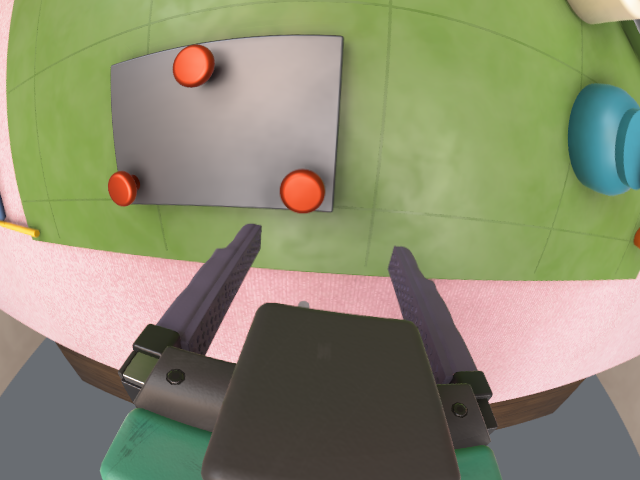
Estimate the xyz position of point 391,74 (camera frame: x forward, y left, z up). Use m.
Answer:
(0.157, -0.048, 0.110)

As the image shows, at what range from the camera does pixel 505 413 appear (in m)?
1.816

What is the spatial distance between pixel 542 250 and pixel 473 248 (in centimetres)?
8.5

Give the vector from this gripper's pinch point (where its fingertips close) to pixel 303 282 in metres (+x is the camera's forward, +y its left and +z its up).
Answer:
(0.075, 0.019, -0.033)

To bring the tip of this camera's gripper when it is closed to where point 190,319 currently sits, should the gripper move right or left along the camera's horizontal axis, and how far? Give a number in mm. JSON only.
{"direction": "left", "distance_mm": 47}

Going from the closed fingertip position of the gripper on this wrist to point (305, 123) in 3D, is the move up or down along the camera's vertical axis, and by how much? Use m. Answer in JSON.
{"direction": "up", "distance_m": 0.078}

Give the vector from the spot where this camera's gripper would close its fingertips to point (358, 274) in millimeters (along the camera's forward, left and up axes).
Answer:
(60, -28, -24)

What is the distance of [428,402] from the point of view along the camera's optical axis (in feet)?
0.106

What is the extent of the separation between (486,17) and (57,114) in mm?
389

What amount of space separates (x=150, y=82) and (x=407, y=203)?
0.694ft

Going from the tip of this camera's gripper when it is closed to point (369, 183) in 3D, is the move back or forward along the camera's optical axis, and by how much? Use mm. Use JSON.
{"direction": "forward", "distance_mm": 25}

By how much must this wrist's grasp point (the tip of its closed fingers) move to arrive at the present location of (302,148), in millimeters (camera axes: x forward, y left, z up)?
(2, 15, 63)

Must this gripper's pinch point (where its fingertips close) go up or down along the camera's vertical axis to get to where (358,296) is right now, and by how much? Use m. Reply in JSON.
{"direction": "down", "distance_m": 0.047}

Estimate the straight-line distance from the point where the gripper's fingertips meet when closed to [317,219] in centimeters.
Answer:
4.5

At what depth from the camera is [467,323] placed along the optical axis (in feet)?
0.853

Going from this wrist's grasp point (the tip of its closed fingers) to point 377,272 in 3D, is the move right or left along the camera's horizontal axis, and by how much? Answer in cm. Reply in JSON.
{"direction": "right", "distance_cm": 4.4}

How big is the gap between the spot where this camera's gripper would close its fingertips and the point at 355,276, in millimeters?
79

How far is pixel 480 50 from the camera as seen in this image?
14.0 centimetres

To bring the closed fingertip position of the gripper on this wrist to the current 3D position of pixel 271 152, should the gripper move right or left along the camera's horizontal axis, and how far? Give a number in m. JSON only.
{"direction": "left", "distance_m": 0.036}

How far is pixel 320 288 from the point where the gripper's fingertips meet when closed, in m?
0.087
